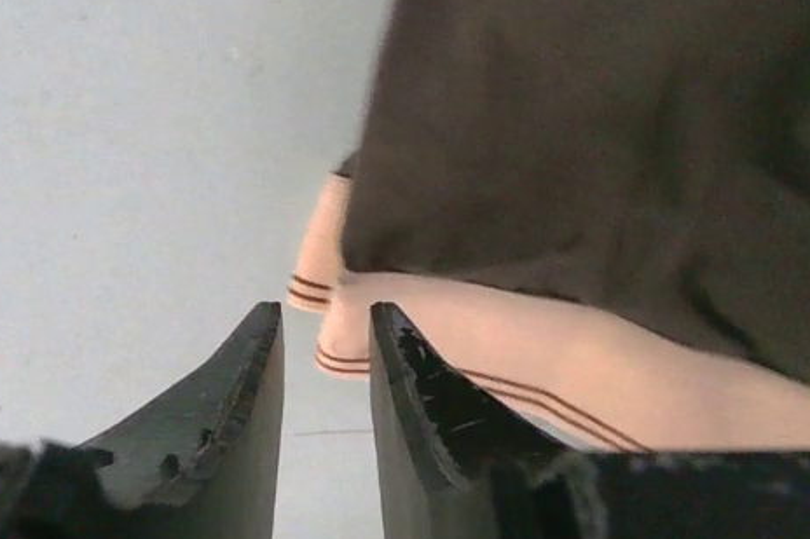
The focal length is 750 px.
Could you work out how far sideways the hand must move to line up with the brown fabric at (x=716, y=122)?
=> 82 millimeters right
How far forward must the end effector still travel before its fingertips come level with the brown fabric at (x=716, y=122)?
=> approx. 36 millimeters
